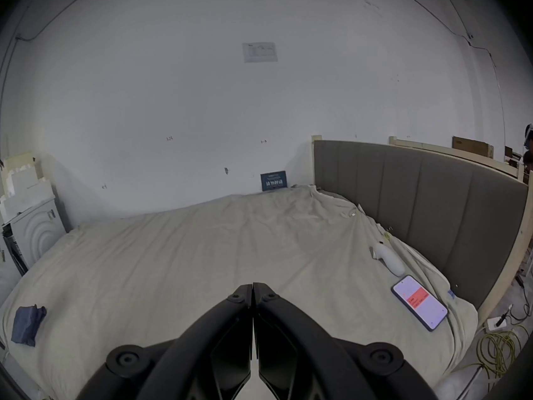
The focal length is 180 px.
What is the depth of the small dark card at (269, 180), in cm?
126.7
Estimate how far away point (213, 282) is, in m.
0.468
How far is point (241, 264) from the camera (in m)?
0.525
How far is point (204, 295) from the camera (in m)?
0.424
